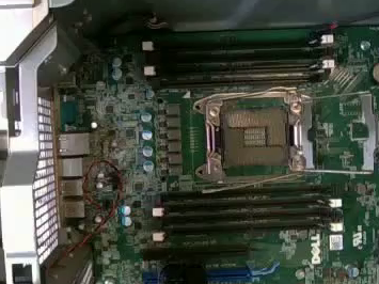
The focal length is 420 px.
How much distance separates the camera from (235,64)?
1.189 feet

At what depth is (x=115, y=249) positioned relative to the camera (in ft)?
1.162

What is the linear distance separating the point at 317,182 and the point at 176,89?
0.475 ft

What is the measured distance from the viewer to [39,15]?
20.4 cm

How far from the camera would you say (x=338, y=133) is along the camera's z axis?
0.372 meters

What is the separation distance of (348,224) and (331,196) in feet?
0.105

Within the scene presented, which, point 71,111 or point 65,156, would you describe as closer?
point 65,156

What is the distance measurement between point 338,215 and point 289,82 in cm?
11.8

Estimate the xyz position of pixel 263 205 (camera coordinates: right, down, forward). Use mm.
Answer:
(62, 54, 363)

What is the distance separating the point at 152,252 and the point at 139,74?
0.496 feet

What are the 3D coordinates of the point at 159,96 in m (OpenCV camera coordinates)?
(-0.026, -0.038, 0.357)

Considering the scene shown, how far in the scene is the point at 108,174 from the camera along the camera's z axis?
0.352 meters

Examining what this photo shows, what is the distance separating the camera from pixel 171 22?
0.341m

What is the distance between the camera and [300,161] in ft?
1.192

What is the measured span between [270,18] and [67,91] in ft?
0.569

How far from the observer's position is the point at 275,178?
1.193 ft

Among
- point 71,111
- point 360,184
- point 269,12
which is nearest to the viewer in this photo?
point 269,12

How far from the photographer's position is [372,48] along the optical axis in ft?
1.228

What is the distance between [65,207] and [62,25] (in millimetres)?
160

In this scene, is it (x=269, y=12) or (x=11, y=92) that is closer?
(x=11, y=92)

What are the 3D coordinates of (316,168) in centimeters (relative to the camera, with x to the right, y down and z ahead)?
(10.7, 2.3, 36.8)

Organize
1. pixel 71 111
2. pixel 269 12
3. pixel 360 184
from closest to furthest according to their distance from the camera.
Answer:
pixel 269 12, pixel 71 111, pixel 360 184

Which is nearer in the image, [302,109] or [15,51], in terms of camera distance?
[15,51]
